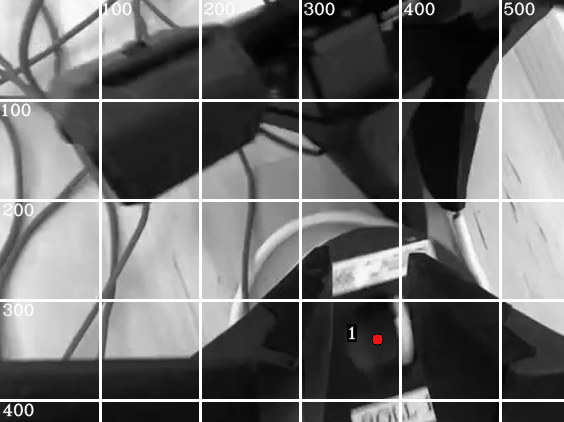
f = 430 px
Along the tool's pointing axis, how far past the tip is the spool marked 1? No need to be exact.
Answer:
0.01 metres
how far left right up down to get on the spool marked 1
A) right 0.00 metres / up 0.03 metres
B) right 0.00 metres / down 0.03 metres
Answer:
B
